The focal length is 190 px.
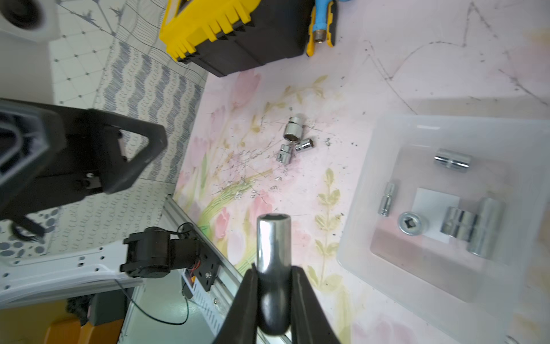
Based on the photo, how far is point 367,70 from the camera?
0.285 metres

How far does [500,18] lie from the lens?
199mm

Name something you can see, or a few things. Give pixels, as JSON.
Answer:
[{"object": "translucent storage box", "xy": [365, 208]}]

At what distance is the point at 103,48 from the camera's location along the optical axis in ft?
1.685

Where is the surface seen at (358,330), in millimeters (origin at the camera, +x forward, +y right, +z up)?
(229, 103, -180)

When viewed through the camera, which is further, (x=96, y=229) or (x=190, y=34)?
(x=96, y=229)

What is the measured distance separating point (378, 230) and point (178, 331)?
1.736 feet

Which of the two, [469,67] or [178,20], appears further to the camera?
[178,20]

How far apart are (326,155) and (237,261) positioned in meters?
0.263

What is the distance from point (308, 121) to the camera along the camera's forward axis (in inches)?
13.38

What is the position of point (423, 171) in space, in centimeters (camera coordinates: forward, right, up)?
(21.6, 17.0, -0.4)

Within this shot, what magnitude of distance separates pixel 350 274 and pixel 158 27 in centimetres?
77.0

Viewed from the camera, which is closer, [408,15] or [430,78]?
[430,78]

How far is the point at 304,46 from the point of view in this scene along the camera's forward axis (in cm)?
37.5

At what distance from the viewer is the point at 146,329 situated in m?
0.592

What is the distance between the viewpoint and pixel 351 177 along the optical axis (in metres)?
0.271

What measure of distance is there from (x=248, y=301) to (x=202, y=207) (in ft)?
1.622

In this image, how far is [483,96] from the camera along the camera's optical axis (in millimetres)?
196
